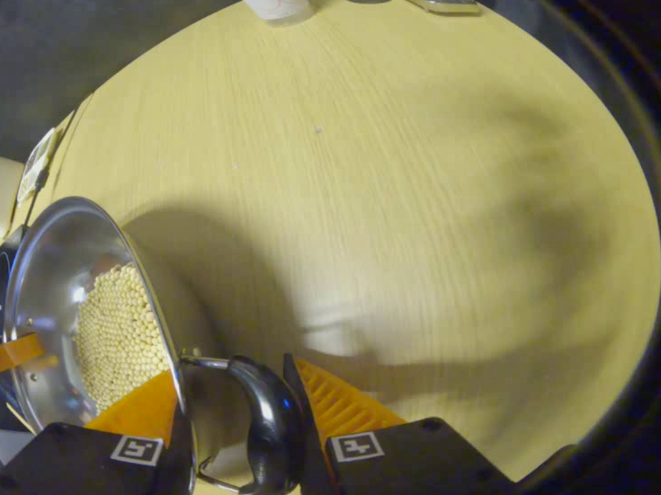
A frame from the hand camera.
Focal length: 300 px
### Work out whether the surface at (167,173) or the surface at (125,304) is the more distant one. Reply in plain English.
The surface at (167,173) is the farther one.

### Report the depth value at the surface at (296,424). [millimetres] Reply in plain English.
Roughly 86mm from the viewpoint.

### Q: distance between the surface at (269,422) and the surface at (167,173)? [millimetres] Reply in plain English.
It comes to 228mm.

### Camera distance of the surface at (418,109)? [millimetres] Reply in plain English.
Roughly 166mm from the viewpoint.

### What is the Euclidean distance between the surface at (230,455) and the surface at (125,304)? [millimetres] Reply in plain English.
Best guess: 156mm.

### Compare the depth of the surface at (269,422) and the surface at (230,455). Which is farther? Reply in plain English.
It would be the surface at (230,455).

### How far into the scene is the surface at (213,270), counting from the camera? [millimetres] Reply in plain English.
That's 179mm.

